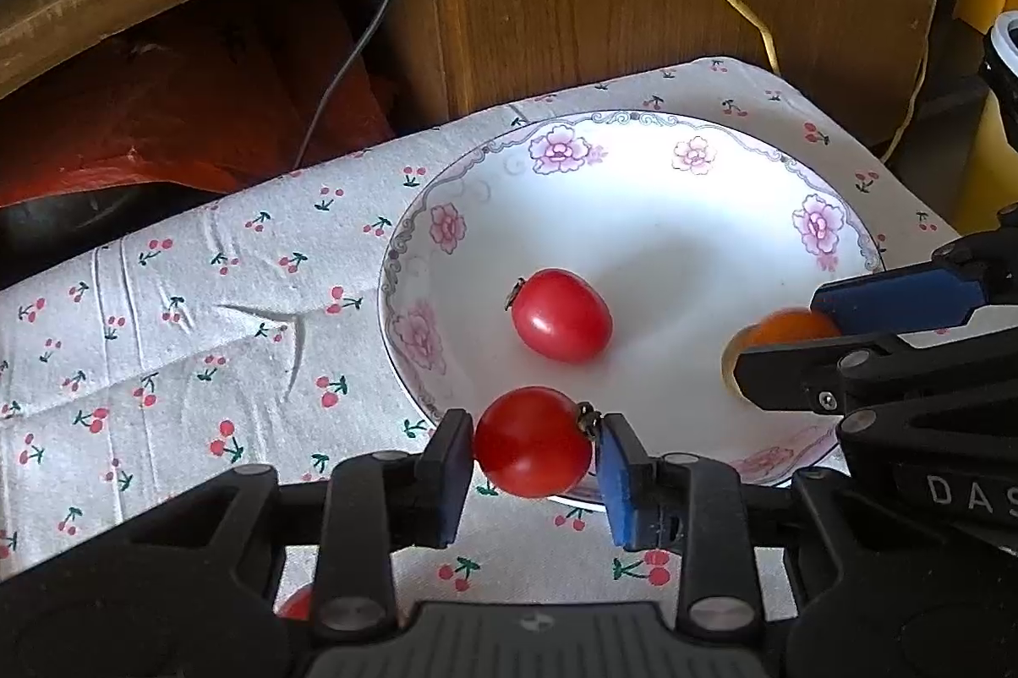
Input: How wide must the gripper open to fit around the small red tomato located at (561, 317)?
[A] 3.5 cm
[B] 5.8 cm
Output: A
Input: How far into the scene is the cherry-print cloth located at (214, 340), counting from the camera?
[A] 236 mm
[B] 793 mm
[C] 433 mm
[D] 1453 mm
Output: A
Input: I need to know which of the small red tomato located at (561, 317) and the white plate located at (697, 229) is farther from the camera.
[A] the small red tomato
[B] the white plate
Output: B
